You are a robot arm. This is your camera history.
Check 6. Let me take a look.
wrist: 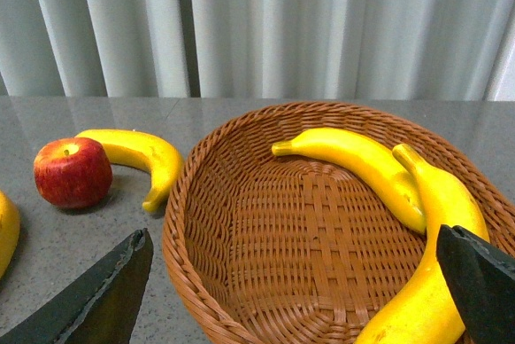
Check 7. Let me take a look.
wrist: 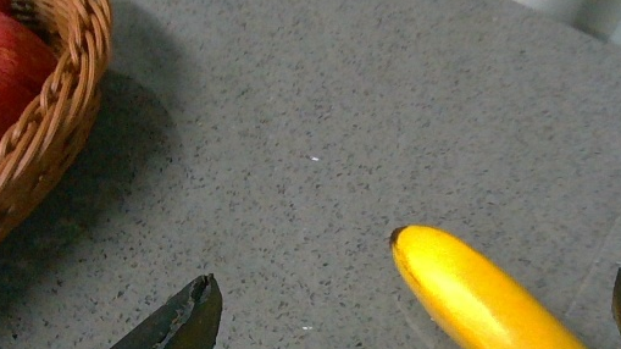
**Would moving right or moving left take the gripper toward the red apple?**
left

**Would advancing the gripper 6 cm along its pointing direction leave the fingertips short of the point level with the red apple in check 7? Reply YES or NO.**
YES

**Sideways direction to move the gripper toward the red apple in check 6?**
left

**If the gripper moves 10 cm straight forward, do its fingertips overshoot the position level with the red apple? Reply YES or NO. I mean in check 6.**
NO

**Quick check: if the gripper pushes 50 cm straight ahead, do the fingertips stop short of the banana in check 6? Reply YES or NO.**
NO

